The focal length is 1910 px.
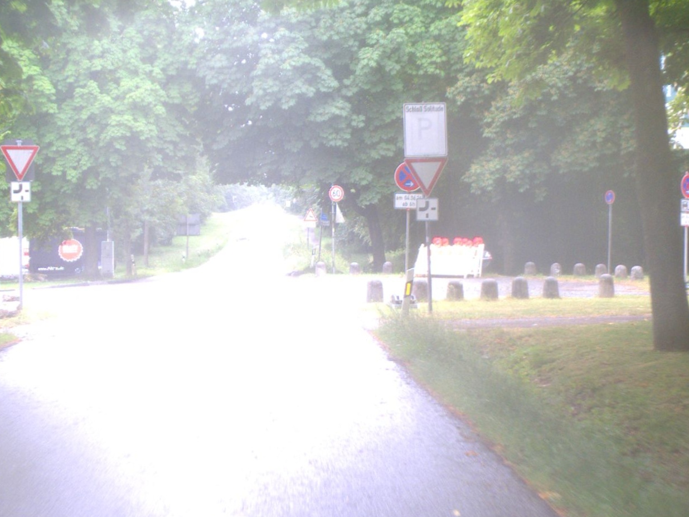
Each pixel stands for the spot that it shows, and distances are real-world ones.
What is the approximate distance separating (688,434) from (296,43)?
185ft

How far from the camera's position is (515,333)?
3190cm

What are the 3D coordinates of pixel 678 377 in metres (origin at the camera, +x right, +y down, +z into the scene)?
(4.05, 1.44, 23.24)

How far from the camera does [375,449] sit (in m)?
14.0

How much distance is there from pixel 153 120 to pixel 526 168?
46.8 feet

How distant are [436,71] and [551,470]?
59.9 metres

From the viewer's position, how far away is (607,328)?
1261 inches

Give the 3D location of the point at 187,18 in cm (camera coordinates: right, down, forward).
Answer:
(-644, -978, 7834)

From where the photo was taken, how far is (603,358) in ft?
88.7

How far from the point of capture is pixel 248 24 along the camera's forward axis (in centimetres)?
7460

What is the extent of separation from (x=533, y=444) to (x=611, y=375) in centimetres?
981

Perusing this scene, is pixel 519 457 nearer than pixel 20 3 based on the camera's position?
Yes

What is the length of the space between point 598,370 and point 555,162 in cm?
4536

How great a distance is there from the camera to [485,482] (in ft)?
40.1

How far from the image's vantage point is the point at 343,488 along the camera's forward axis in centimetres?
1165

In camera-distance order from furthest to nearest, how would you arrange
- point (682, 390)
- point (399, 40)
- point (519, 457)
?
1. point (399, 40)
2. point (682, 390)
3. point (519, 457)

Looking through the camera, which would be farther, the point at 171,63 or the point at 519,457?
the point at 171,63

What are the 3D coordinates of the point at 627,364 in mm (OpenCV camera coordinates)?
(3798, 1417, 25731)

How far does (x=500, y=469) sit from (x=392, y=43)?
201 ft

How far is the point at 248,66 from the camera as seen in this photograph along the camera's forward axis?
74.3 metres

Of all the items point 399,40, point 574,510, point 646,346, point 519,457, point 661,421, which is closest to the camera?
point 574,510

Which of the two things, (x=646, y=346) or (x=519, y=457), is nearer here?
(x=519, y=457)

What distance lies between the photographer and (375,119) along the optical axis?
2852 inches
